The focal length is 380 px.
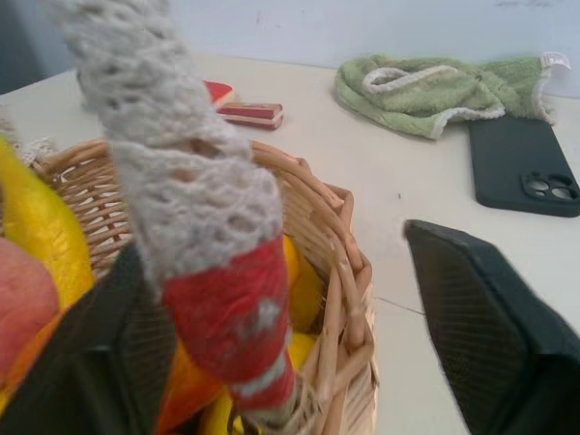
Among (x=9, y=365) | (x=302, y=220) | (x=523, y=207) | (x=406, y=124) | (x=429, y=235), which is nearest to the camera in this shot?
(x=429, y=235)

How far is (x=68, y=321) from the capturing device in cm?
6.1

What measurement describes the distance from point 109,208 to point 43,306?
0.082m

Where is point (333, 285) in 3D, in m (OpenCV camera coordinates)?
(0.014, 0.023, 0.128)

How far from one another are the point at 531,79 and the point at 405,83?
138 mm

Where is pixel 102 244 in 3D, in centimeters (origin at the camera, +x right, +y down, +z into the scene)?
(-10.7, 1.5, 21.5)

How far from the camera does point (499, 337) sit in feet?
0.208

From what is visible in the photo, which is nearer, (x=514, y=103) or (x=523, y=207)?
(x=523, y=207)

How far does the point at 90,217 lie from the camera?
0.698 ft

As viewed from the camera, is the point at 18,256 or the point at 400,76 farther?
the point at 400,76

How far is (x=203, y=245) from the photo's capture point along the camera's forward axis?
5.5 cm

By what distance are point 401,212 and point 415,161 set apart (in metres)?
0.077

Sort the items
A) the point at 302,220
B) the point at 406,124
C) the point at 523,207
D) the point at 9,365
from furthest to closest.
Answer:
the point at 406,124 → the point at 523,207 → the point at 302,220 → the point at 9,365

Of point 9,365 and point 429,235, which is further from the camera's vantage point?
point 9,365

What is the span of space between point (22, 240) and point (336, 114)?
0.351 m

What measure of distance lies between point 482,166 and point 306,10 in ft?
1.164

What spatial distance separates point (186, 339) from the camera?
6.1cm

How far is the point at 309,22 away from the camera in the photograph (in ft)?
1.781

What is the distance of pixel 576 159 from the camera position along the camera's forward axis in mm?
332

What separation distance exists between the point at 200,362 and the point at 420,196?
0.280 meters

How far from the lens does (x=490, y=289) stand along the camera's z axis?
0.217 ft

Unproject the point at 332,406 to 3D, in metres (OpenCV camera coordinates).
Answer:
(0.011, 0.048, 0.098)

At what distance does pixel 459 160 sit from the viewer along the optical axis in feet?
1.134
